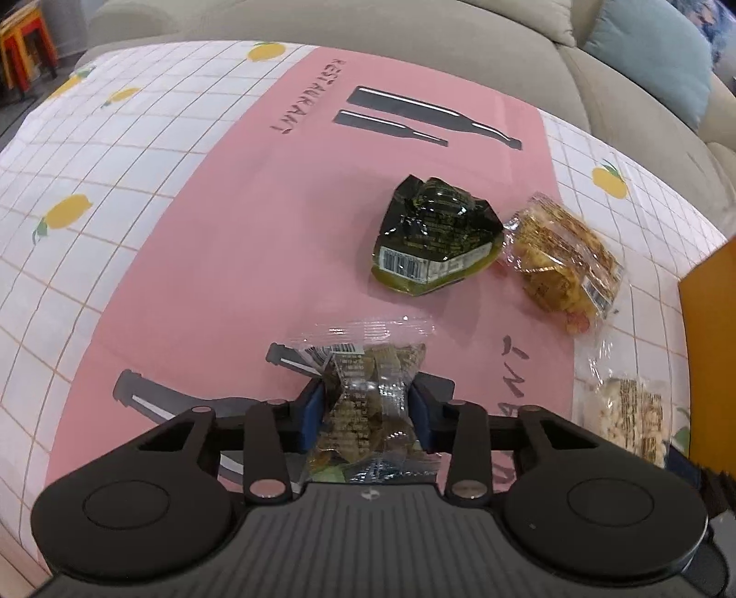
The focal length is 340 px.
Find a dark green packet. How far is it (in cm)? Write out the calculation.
Position in the image: (433, 239)
Edge pixels: (382, 220), (489, 264)
Size in pixels = √((489 - 382)² + (264 - 220)²) = 116 px
Physical size ≈ 6.6 cm
Depth = focal length · physical size / size in pixels = 340 · 6.6 / 116 = 19.3 cm
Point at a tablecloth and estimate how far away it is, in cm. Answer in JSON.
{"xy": [193, 258], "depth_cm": 18.9}
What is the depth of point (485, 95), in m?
0.33
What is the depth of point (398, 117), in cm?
27.6
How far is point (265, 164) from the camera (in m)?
0.23
